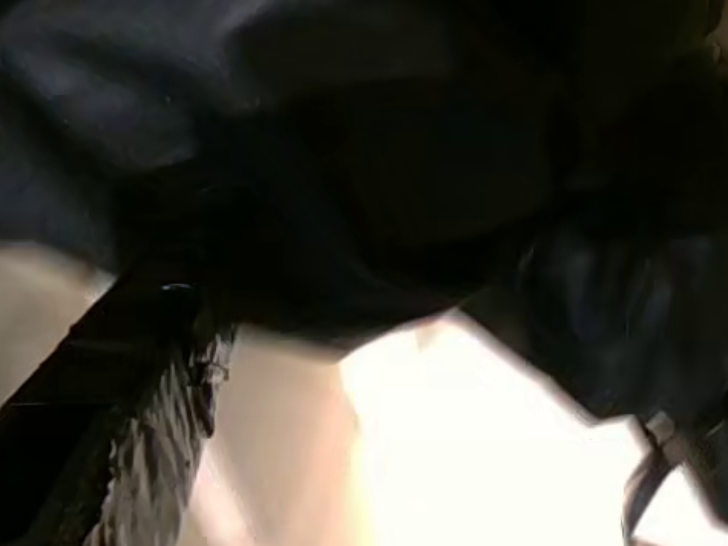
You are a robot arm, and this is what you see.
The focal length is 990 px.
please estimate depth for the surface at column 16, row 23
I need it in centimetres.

13.1

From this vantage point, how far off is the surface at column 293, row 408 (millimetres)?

257

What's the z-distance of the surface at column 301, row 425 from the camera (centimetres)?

26.1

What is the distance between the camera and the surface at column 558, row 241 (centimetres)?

18.1

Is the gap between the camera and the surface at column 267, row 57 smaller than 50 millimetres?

No

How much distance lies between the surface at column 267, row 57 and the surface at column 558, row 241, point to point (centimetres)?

7.2

